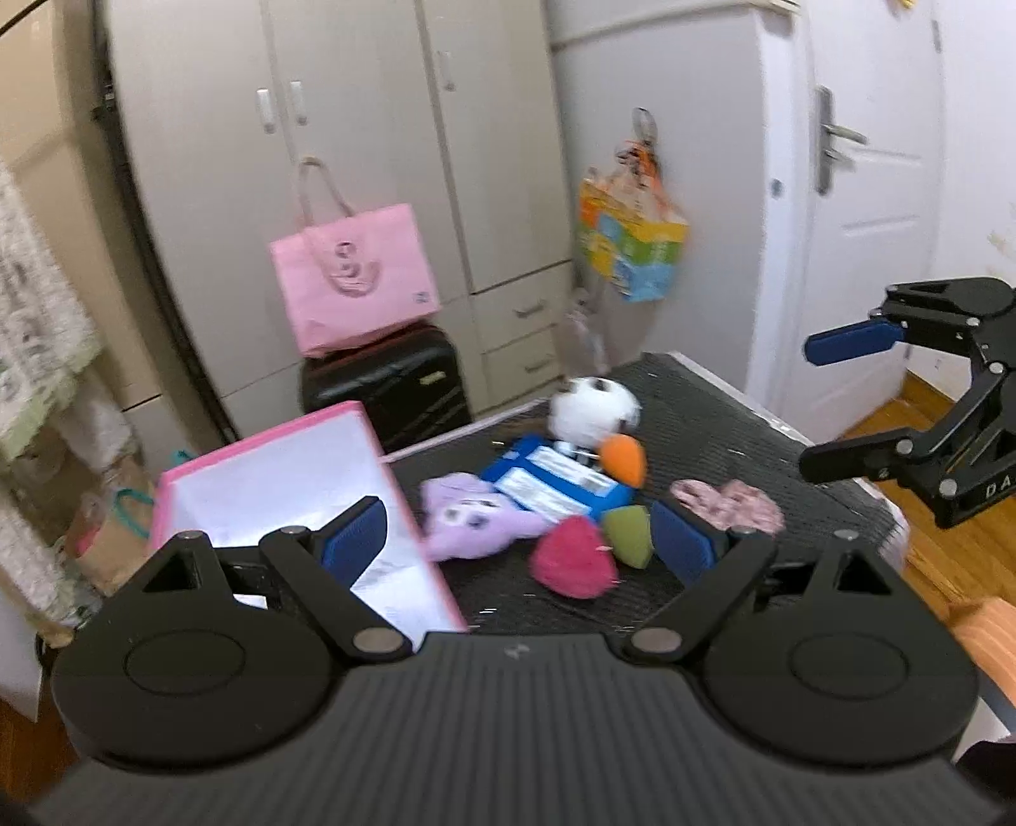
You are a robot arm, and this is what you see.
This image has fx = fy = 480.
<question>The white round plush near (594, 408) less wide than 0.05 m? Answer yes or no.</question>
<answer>no</answer>
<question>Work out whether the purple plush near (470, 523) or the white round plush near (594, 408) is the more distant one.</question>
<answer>the white round plush</answer>
